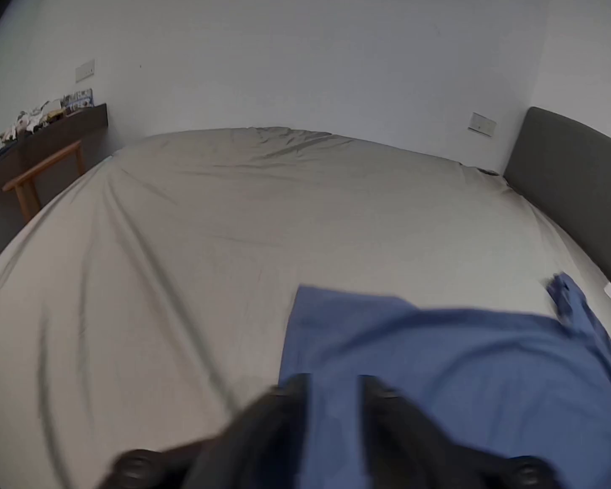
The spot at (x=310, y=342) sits 22 cm from the camera.
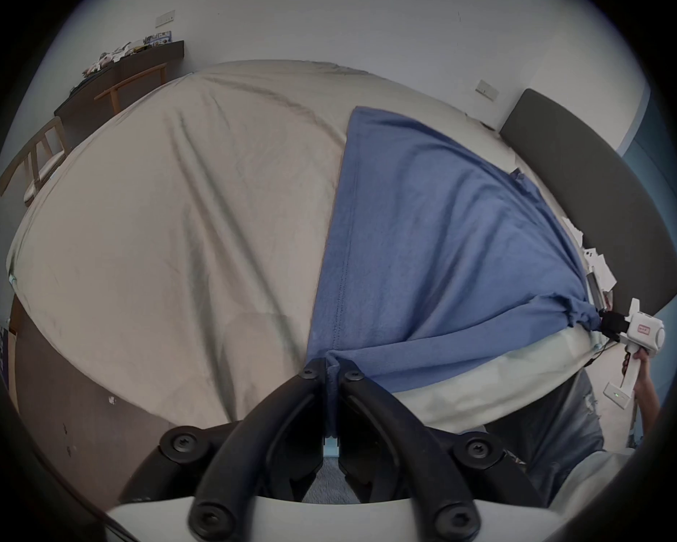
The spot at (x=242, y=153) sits 20 cm from the camera.
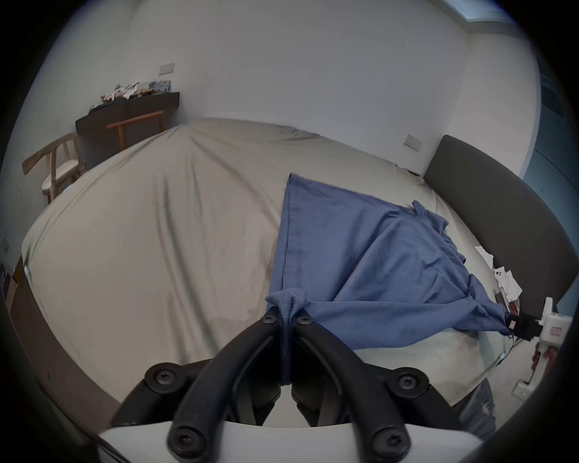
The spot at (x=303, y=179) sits 46 cm from the camera.
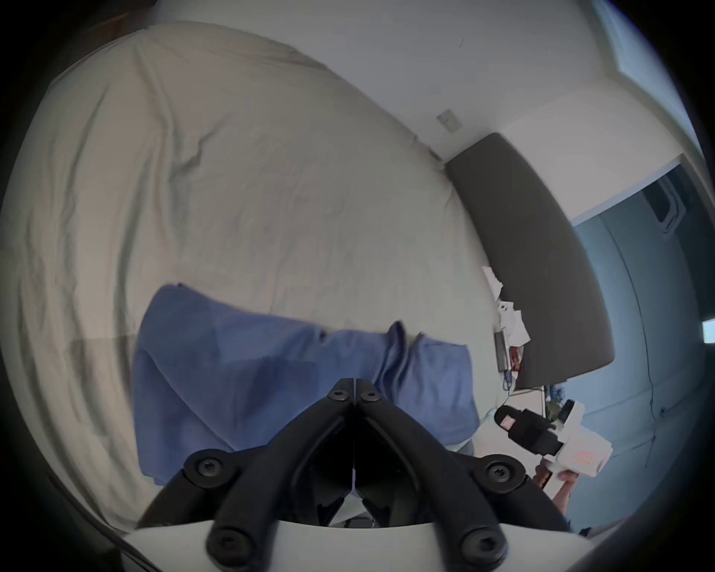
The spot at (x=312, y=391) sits 18 cm from the camera.
